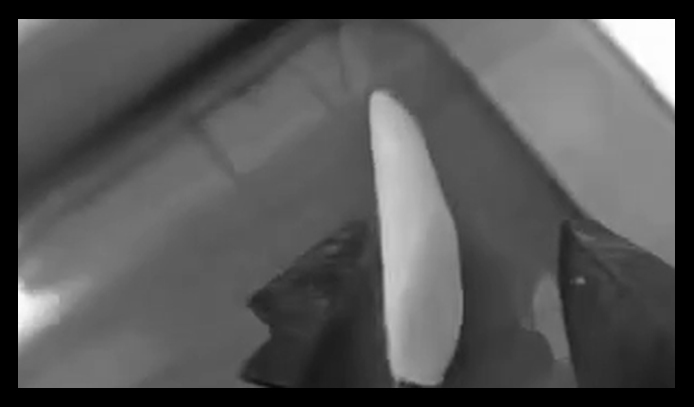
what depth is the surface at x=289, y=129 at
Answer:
14.9 cm
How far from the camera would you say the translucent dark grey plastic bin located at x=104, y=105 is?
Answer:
14.5 cm
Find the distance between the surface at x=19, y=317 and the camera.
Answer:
14.9 cm
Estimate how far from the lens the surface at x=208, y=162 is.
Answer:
15.0 cm
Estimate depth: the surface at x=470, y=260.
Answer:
14.2 cm
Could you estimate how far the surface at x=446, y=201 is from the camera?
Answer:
14.4 cm
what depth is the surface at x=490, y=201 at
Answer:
14.3 cm
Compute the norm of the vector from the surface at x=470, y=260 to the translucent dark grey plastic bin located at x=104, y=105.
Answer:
8.0 cm
